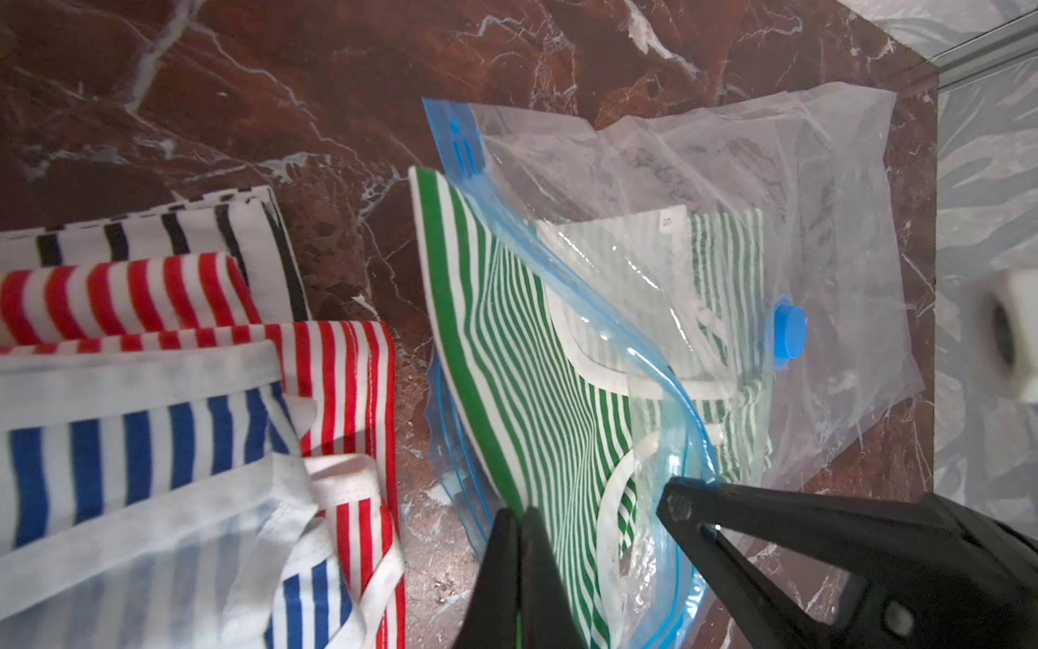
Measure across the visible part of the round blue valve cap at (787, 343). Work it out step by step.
Actual span ≈ 4.3 cm
Edges: (785, 366), (792, 304)
Apparent span = √((792 − 785)² + (366 − 304)²) = 62 px
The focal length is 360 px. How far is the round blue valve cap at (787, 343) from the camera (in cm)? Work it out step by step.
Depth = focal length × actual span / apparent span = 360 × 4.3 / 62 = 25.0 cm
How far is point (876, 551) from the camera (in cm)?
9.8
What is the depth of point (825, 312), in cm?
32.9
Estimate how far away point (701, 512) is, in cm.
13.2
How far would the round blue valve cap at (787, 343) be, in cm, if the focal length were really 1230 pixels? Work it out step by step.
Depth = focal length × actual span / apparent span = 1230 × 4.3 / 62 = 85.3 cm
